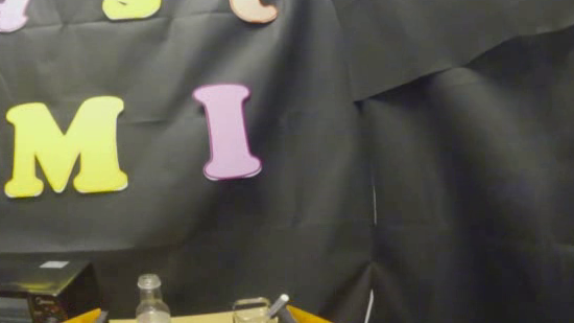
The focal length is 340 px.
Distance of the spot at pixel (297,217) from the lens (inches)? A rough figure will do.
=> 39 inches
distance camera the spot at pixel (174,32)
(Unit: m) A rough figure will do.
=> 0.95 metres
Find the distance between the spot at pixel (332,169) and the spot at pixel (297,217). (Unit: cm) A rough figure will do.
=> 20 centimetres
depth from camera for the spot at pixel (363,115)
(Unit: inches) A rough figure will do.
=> 43 inches
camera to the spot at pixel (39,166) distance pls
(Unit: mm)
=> 732 millimetres
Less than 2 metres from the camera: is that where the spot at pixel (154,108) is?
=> yep
